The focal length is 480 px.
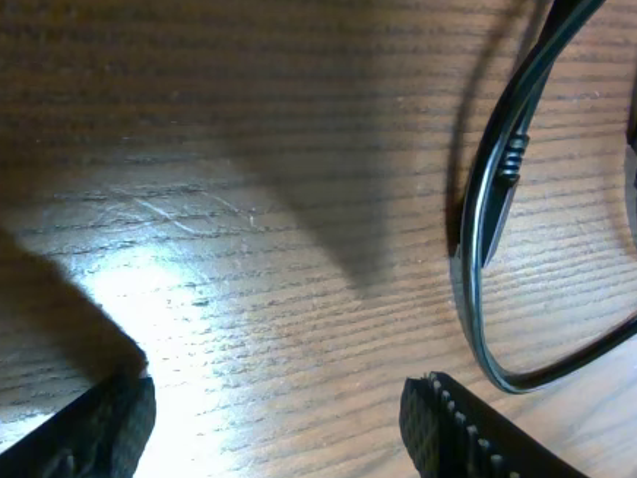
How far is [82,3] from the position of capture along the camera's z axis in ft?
0.192

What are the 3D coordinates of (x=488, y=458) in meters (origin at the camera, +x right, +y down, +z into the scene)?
(0.023, 0.030, 0.068)

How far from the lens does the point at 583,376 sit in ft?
0.668

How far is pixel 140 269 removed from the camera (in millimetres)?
82

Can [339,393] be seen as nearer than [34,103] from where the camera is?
No

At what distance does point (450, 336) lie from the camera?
0.141 meters

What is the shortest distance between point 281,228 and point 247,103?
26 millimetres

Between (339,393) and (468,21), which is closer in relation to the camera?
(468,21)

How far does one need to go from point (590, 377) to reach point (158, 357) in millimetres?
188

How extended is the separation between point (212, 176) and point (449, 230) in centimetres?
6.2

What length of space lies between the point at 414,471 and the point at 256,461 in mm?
73

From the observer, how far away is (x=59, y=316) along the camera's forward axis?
79mm

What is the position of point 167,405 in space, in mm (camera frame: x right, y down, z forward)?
(-33, 36, 101)

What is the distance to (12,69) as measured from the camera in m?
0.058

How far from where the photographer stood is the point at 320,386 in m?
0.123

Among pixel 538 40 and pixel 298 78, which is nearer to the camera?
pixel 298 78

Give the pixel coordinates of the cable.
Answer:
[484, 217]

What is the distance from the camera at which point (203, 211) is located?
0.082 metres
